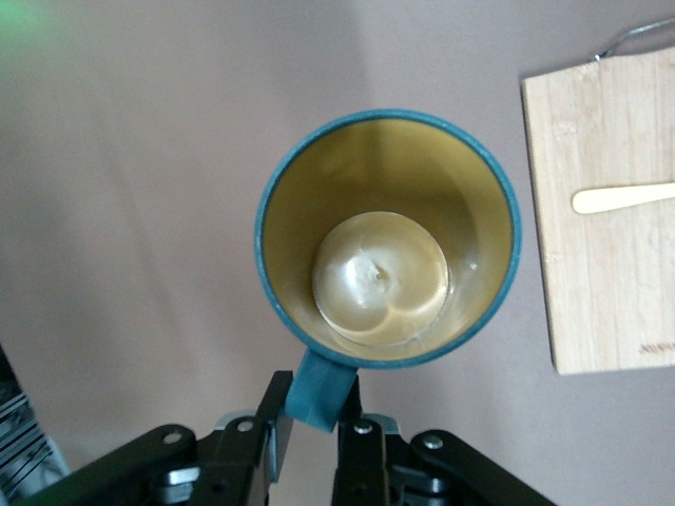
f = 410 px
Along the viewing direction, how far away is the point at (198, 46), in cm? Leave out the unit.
46.0
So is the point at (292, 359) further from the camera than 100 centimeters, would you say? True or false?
false
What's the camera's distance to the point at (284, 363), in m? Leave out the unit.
0.556
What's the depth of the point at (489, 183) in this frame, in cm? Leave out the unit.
12.5
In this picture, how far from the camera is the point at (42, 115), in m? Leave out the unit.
0.521
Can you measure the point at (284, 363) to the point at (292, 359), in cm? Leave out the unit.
1.4
